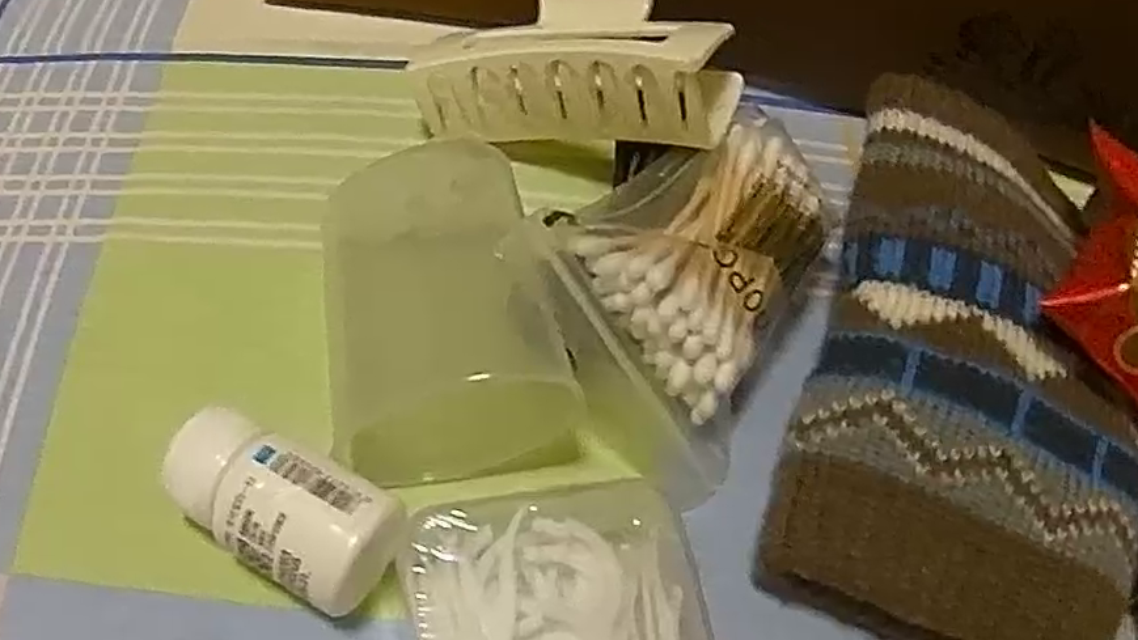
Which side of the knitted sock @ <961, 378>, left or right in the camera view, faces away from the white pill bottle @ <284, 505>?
Right
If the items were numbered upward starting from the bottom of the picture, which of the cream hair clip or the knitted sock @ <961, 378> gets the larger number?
The cream hair clip
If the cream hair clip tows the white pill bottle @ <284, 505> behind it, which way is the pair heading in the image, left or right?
Right
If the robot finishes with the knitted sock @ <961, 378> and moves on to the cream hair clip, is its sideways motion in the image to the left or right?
Left
